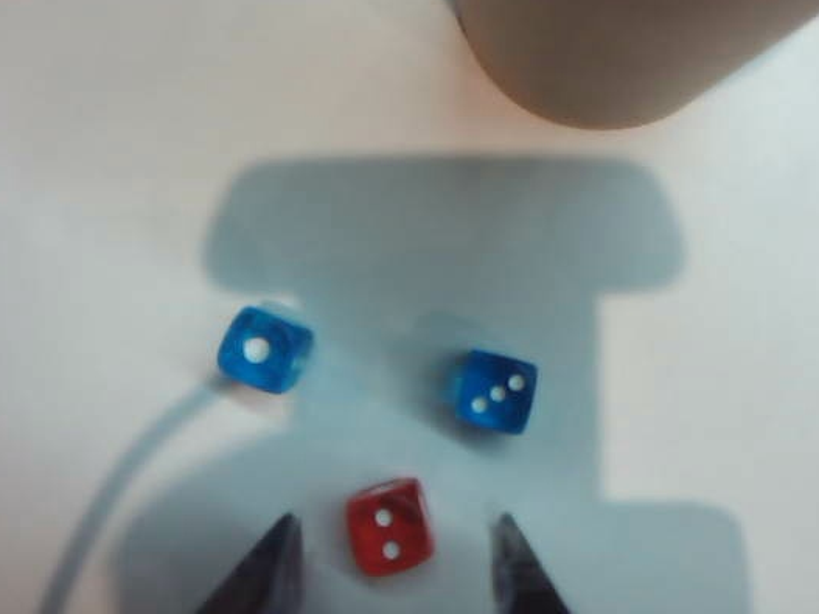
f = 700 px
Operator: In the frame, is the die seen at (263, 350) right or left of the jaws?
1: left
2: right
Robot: 1
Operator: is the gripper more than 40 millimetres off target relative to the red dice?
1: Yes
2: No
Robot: 2
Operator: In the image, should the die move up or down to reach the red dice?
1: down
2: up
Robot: 1
